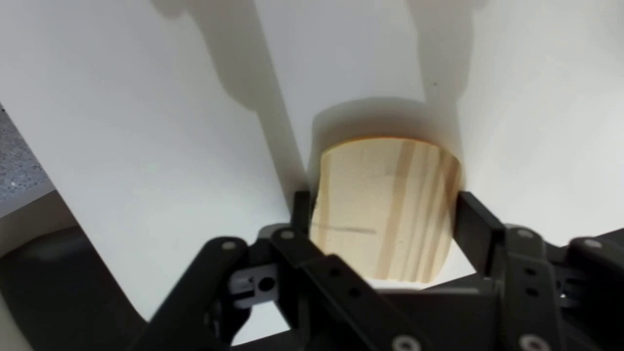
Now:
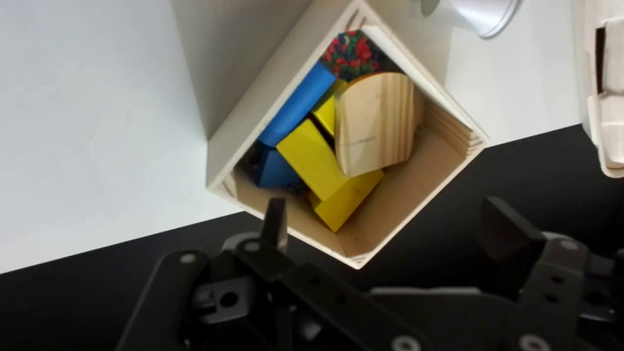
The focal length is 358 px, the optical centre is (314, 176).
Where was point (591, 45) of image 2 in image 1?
out of view
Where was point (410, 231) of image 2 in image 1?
out of view
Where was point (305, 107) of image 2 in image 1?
out of view
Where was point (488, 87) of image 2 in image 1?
out of view
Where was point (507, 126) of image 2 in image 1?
out of view
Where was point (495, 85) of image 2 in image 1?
out of view
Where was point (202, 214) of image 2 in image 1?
[604, 225]
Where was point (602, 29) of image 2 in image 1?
out of view
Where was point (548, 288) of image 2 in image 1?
on the gripper
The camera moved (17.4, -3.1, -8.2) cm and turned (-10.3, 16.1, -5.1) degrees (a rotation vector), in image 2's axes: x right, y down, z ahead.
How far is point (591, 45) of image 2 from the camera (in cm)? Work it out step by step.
In image 1: out of view, so can't triangulate
Depth ≈ 24.6 cm
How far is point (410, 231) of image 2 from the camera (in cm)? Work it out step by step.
In image 1: out of view, so can't triangulate
Depth ≈ 39.9 cm
